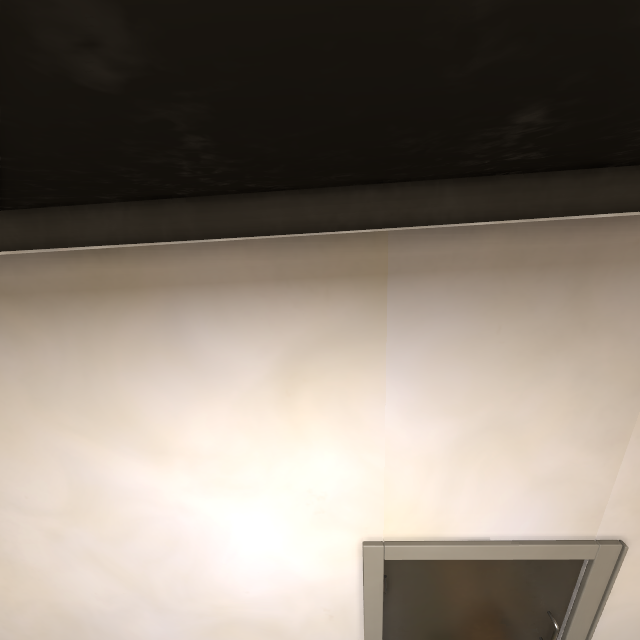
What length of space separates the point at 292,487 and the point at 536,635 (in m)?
1.027

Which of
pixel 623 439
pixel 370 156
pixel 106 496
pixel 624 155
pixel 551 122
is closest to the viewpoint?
pixel 551 122

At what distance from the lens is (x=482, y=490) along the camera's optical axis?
2.381ft

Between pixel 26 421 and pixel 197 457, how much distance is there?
453 millimetres

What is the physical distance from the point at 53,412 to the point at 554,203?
1.310 metres

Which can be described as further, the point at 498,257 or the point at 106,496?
the point at 106,496

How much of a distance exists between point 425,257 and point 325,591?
1078mm

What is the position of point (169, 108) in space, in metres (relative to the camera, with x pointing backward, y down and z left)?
(-0.209, -0.164, 0.117)

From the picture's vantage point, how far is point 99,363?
64.6 centimetres

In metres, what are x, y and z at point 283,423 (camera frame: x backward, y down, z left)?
(-0.681, 0.262, 0.092)

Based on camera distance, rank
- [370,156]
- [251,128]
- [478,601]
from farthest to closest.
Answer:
[478,601] > [370,156] > [251,128]

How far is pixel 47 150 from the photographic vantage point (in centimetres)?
28.0

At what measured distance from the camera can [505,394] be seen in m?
0.635

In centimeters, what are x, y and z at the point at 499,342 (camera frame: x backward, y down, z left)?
(-59.7, 5.0, -39.8)

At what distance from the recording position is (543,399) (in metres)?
0.636

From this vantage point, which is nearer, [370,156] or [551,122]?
[551,122]

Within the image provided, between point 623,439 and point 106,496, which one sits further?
point 106,496

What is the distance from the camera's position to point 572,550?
760 millimetres

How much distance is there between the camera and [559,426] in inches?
25.86

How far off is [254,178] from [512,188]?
55.3 cm

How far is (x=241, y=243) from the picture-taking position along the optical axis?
55.1 cm

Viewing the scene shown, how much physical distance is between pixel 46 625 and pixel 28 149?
1.634 m

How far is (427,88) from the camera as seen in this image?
0.203 m
